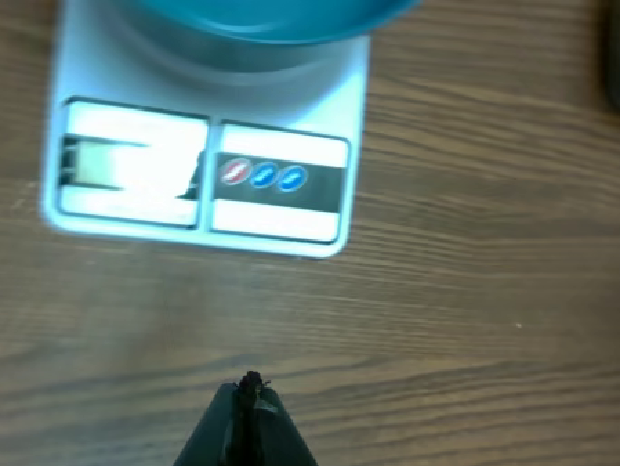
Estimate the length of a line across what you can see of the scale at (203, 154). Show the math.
True size ≈ 15.3 cm
Edges: (50, 112), (358, 149)
Size in pixels = sqrt((358 - 50)^2 + (149 - 112)^2) = 310 px
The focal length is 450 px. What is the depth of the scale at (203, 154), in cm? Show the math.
Depth = focal length * true size / size in pixels = 450 * 15.3 / 310 = 22.2 cm
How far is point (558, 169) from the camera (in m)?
0.277
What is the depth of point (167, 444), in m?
0.231
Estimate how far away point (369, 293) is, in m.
0.253
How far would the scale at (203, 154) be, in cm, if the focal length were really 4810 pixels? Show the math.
Depth = focal length * true size / size in pixels = 4810 * 15.3 / 310 = 237.4 cm
